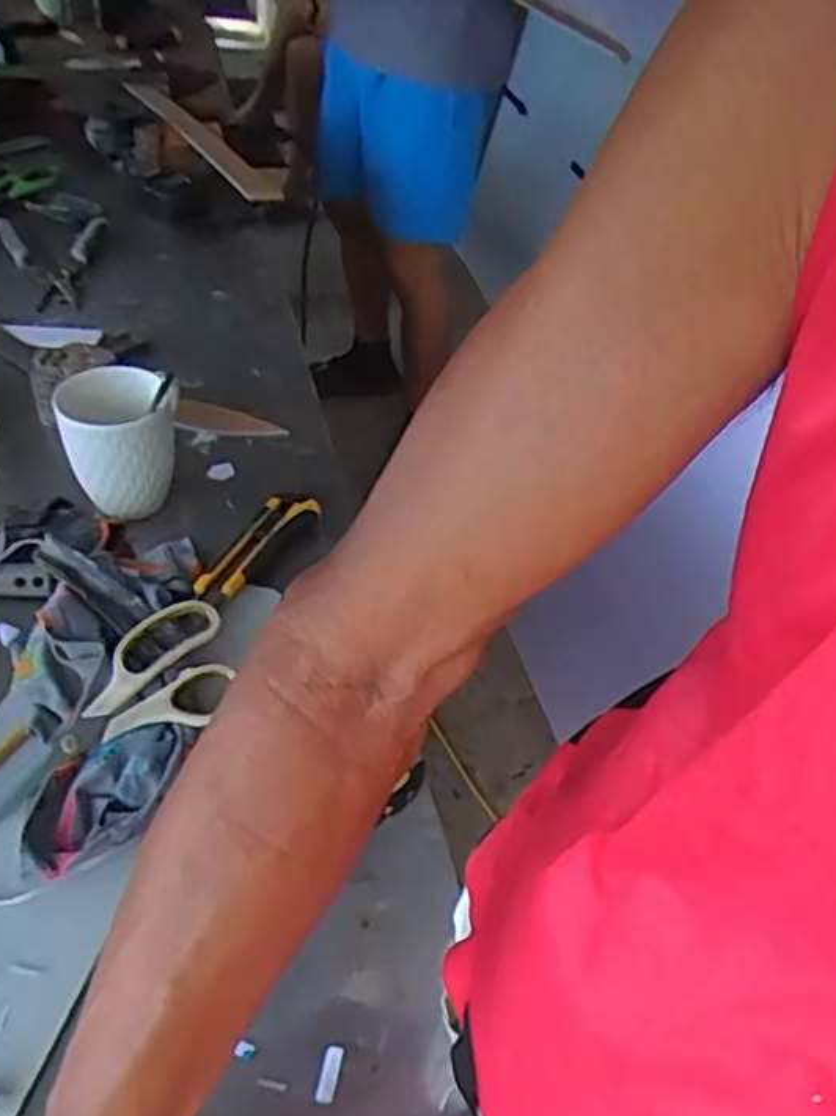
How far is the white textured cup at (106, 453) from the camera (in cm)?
71.1
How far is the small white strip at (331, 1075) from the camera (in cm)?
44.6
